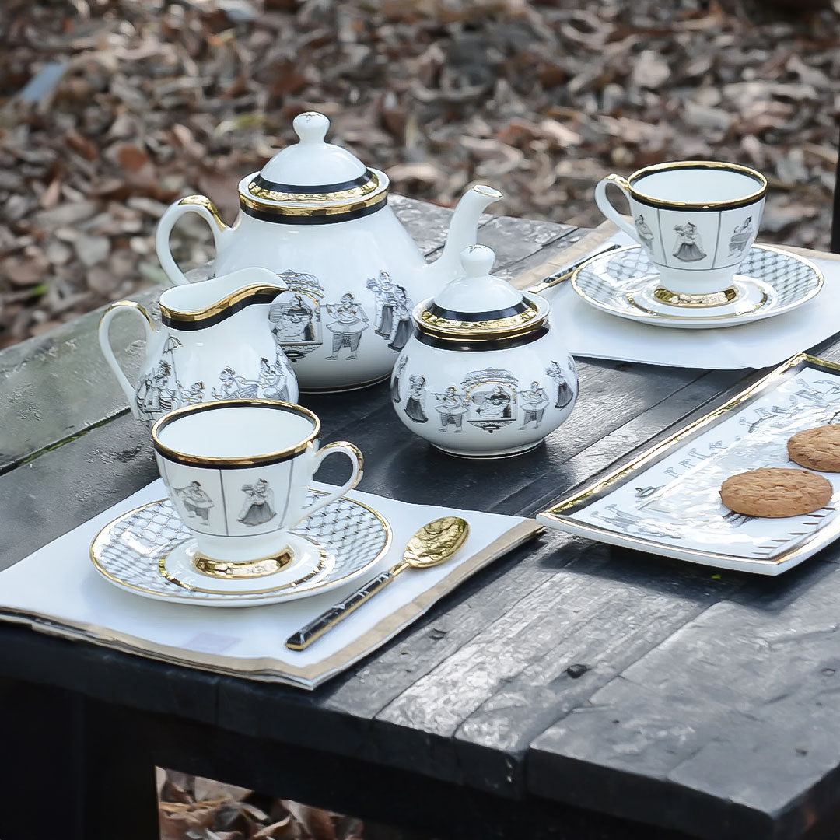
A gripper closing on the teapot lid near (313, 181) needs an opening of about 4 inches.
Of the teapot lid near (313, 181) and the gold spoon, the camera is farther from the teapot lid.
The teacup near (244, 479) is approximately 4 inches in width.
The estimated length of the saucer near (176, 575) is 6 inches.
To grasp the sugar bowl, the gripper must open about 4 inches.
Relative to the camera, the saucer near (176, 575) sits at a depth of 44 inches.
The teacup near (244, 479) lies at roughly 43 inches from the camera.
